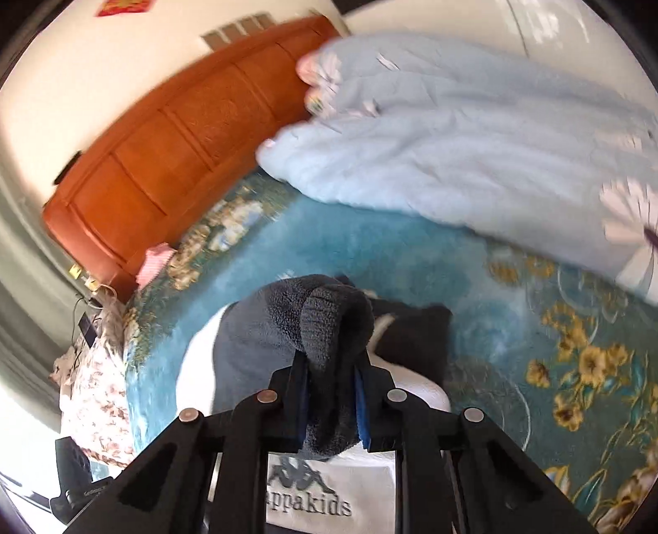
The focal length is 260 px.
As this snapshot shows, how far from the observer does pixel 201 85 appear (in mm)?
764

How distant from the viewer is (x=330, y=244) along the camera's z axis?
0.425 meters

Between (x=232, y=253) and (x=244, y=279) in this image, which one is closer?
(x=244, y=279)

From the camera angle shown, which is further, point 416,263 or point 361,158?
point 361,158

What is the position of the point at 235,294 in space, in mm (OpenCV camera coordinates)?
(-180, 51, 465)

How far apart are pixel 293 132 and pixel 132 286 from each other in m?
0.884

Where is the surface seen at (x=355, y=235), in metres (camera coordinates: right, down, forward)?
(0.043, -0.052, 0.409)

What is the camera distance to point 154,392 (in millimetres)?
381

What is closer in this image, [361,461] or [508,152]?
[361,461]

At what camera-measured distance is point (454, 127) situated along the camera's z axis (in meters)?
0.388

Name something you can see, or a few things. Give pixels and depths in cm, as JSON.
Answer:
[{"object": "printed logo", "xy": [308, 491], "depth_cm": 16.4}, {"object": "ribbed sleeve cuff", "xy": [329, 312], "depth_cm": 10.2}, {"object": "wooden headboard", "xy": [162, 163], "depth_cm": 79.3}]

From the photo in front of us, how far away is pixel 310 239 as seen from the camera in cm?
46.3

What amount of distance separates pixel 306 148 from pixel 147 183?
71.1 centimetres

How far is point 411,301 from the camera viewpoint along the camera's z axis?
279mm

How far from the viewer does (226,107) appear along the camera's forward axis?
2.817 feet

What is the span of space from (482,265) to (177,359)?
1.758 feet

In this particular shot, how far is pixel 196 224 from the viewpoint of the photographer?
93.2cm

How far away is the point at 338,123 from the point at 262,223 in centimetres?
30.2
